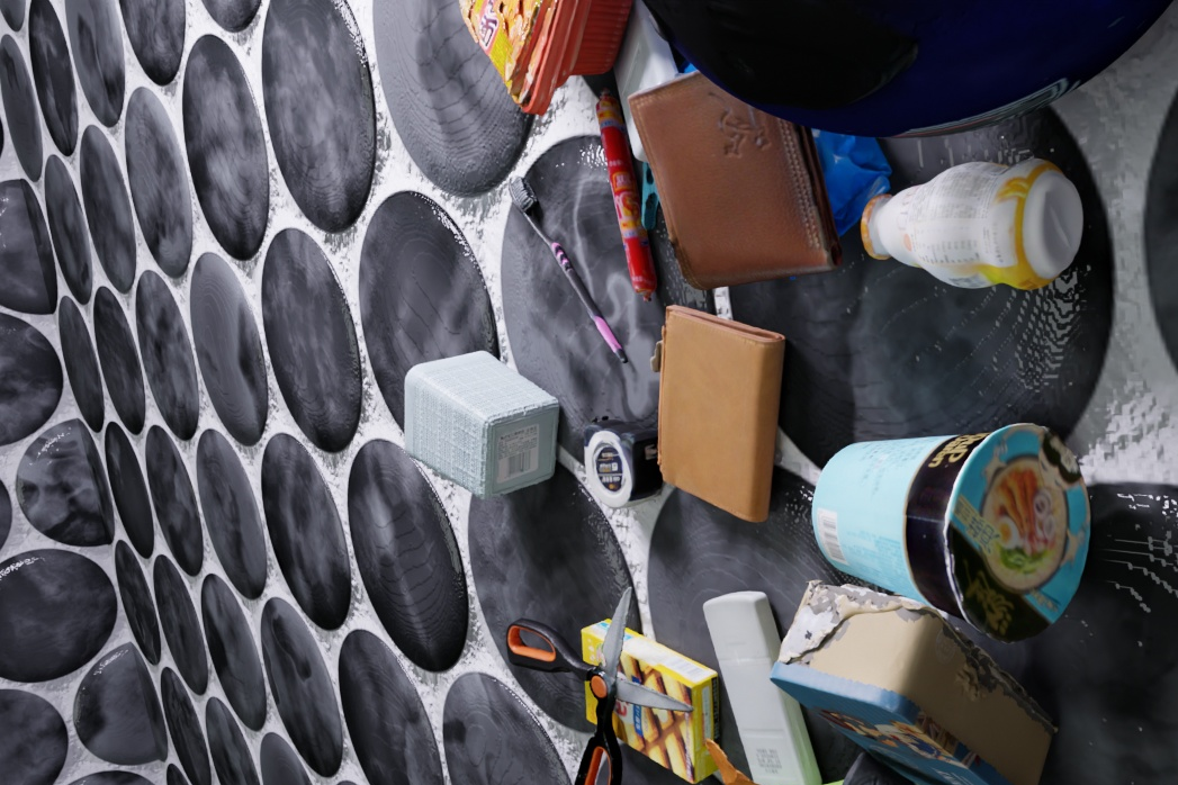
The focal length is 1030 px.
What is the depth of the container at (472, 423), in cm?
89.0
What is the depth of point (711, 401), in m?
0.700
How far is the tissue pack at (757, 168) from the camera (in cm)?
60.9
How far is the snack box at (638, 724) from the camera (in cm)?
84.4
